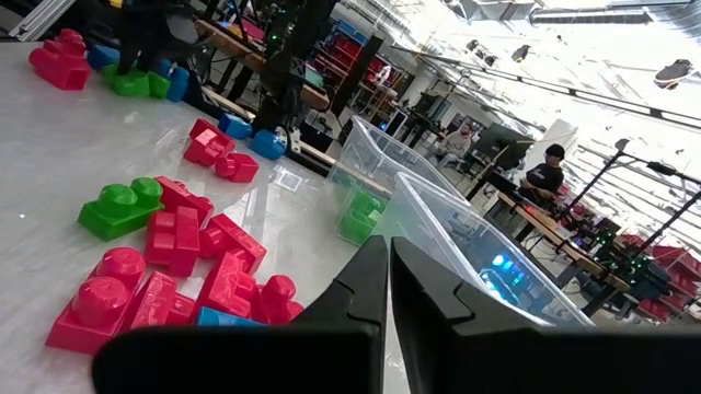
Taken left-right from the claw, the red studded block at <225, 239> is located 13.2 cm left.
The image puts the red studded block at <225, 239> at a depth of 34.7 cm.
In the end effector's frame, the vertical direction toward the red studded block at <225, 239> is down.
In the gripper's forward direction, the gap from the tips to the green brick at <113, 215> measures 17.6 cm.
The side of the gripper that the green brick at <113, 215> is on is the left.
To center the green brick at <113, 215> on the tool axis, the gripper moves 21.0 cm left and 6.3 cm down.
